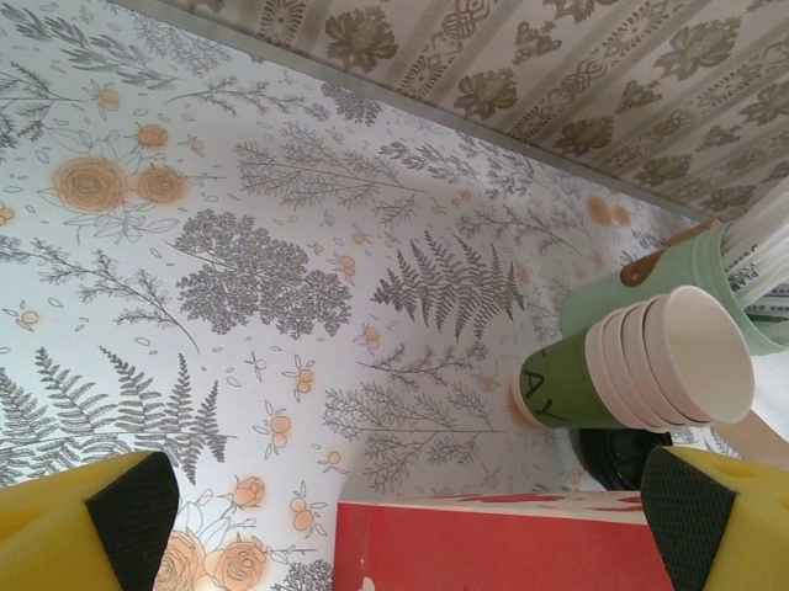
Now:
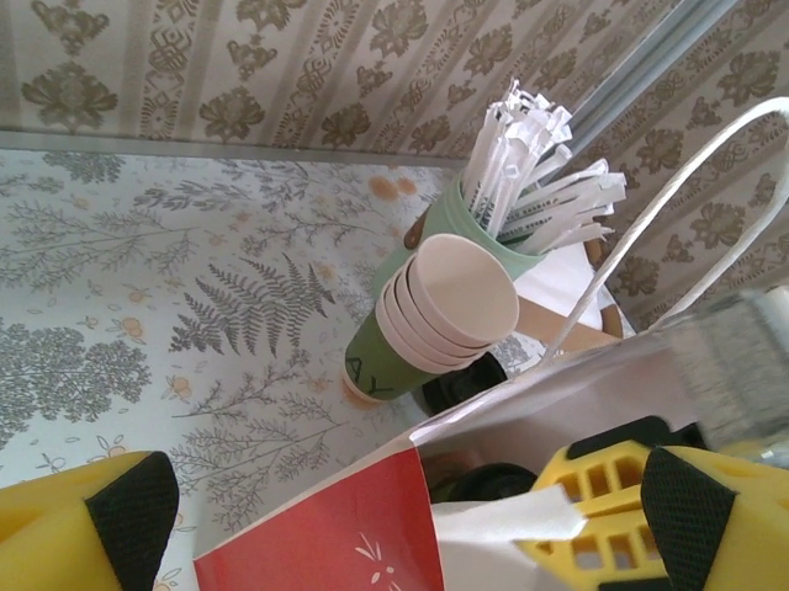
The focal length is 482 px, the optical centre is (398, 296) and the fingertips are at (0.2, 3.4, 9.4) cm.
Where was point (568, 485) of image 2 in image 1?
out of view
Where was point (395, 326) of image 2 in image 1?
[606, 360]
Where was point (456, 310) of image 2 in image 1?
[690, 372]
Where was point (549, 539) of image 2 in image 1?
out of view
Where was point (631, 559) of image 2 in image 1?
out of view
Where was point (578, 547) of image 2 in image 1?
out of view
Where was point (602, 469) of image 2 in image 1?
out of view
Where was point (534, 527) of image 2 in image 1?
out of view
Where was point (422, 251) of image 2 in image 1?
[673, 297]
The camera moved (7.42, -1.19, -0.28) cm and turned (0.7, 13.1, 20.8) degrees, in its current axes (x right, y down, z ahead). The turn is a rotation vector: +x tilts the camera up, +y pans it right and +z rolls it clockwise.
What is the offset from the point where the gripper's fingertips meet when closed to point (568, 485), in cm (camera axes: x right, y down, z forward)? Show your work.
Match in image 1: out of view, so can't triangulate
Depth by eye ≈ 18.2 cm
Right of the camera = (x - centre x) * depth / focal length = (568 - 398) * 18.2 / 482 = 6.4 cm
Down from the camera = (y - centre y) * depth / focal length = (485 - 296) * 18.2 / 482 = 7.1 cm
From the fingertips = (right, down, depth) - fingertips = (6.4, 7.1, 18.2) - (0.2, 3.4, 9.4) = (6.2, 3.7, 8.8) cm
Would the fingertips close on that exact spot? no
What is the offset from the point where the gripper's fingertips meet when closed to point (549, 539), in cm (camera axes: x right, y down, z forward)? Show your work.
Match in image 1: out of view, so can't triangulate
Depth by eye ≈ 17.1 cm
Right of the camera ≈ 5.4 cm
Down from the camera ≈ 8.8 cm
From the fingertips = (right, down, depth) - fingertips = (5.4, 8.8, 17.1) - (0.2, 3.4, 9.4) = (5.2, 5.4, 7.7) cm
Would the fingertips close on that exact spot? no
